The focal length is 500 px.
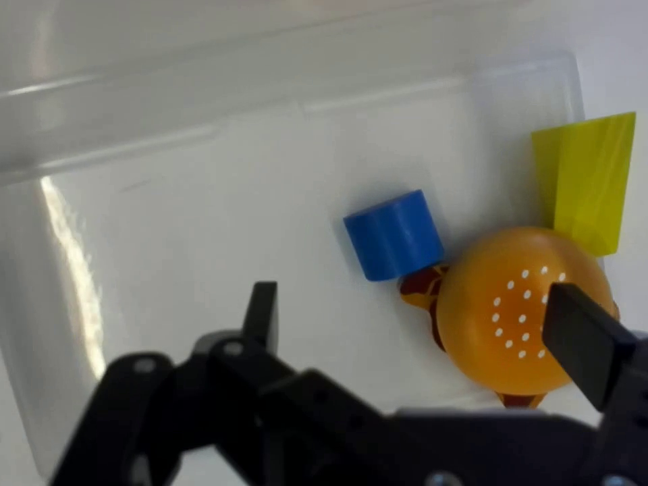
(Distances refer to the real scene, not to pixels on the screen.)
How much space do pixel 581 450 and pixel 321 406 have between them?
46mm

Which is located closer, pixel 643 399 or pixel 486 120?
pixel 643 399

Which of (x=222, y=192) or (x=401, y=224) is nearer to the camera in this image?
(x=401, y=224)

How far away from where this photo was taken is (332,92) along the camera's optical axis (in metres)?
0.215

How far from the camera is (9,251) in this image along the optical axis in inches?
8.71

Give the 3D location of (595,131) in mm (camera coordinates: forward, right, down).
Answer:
(187, 101, -42)

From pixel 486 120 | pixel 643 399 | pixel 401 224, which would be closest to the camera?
pixel 643 399

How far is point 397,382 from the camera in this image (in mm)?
233

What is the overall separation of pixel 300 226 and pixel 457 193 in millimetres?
72

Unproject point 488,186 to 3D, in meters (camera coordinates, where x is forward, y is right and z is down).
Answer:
(0.222, 0.073, -0.025)

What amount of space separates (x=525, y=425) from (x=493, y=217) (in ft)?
0.468

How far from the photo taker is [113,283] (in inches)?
8.83

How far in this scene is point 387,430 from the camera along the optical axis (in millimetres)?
82

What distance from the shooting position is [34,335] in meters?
0.227

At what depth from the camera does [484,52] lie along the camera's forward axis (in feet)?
0.700

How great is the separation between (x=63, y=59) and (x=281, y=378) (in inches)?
7.29

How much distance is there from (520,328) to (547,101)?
10.0cm

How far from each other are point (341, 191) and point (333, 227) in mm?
16

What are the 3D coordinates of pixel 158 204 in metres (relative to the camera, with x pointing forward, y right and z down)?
(0.220, -0.074, -0.017)

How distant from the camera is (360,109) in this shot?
8.50 inches

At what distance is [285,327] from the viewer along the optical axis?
229 mm

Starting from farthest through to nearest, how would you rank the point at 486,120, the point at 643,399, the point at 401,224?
1. the point at 486,120
2. the point at 401,224
3. the point at 643,399

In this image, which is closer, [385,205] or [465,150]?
[385,205]
